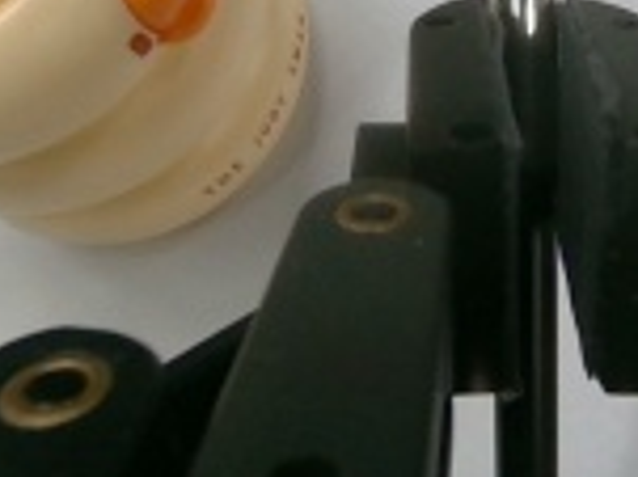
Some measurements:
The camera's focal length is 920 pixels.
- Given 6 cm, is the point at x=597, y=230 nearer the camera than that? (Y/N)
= N
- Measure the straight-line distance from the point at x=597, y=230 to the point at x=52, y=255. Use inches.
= 8.1
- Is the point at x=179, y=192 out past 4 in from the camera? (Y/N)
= Y
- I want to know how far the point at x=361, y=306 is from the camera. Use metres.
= 0.070
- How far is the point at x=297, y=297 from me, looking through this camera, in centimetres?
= 7.1
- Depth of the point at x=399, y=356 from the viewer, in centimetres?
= 6.5
